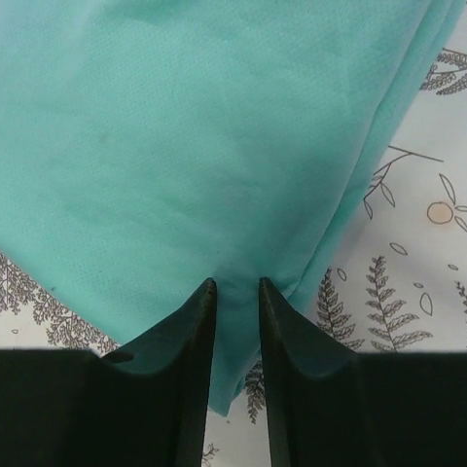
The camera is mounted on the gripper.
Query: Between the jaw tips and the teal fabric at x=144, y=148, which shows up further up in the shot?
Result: The teal fabric at x=144, y=148 is further up in the shot.
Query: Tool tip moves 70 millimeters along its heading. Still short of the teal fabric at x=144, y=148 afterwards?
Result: No
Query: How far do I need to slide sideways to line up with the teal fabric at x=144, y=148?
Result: 1.5 inches left to line up with the teal fabric at x=144, y=148.
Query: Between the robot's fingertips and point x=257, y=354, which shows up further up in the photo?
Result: The robot's fingertips are further up in the photo.
